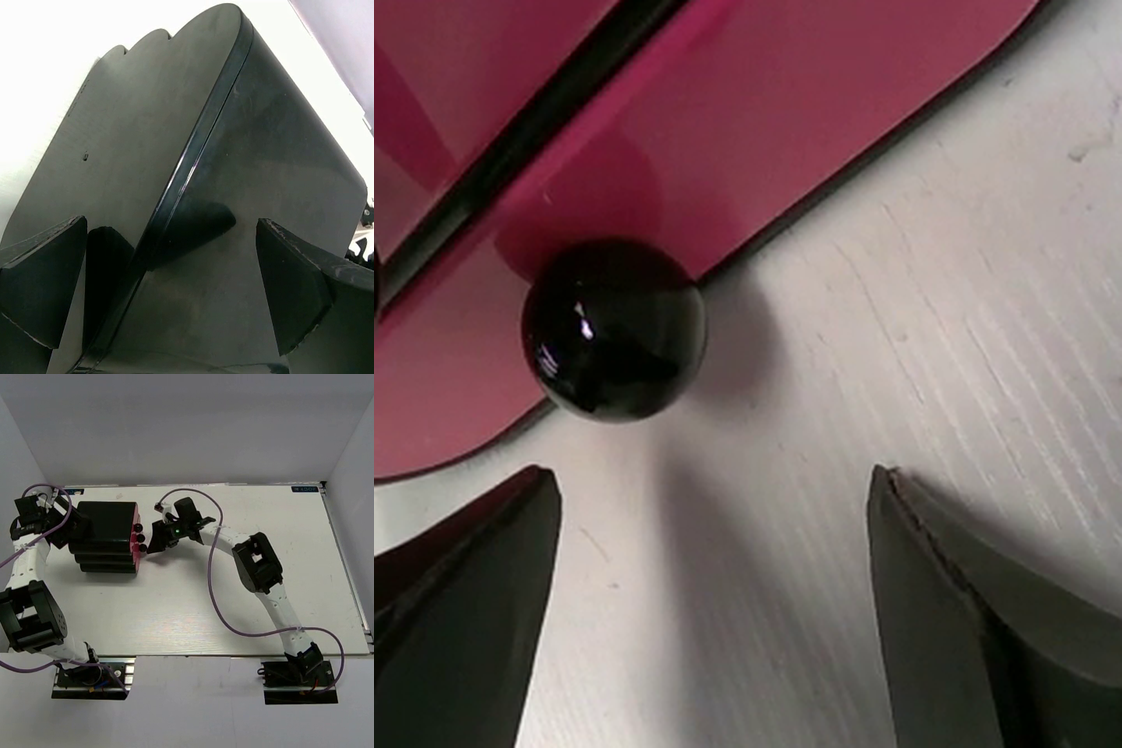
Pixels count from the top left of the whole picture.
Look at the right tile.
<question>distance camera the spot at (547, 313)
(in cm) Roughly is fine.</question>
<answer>I'd say 13 cm.</answer>
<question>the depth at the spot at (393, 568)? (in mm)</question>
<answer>It's about 96 mm away.</answer>
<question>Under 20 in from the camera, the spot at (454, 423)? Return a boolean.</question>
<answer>true</answer>
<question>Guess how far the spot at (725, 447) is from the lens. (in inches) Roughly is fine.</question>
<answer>Depth: 7 in.</answer>
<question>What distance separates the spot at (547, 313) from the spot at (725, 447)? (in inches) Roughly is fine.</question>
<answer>Around 2 in, point to point.</answer>
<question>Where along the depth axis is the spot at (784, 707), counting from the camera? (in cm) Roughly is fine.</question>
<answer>It's 16 cm away.</answer>
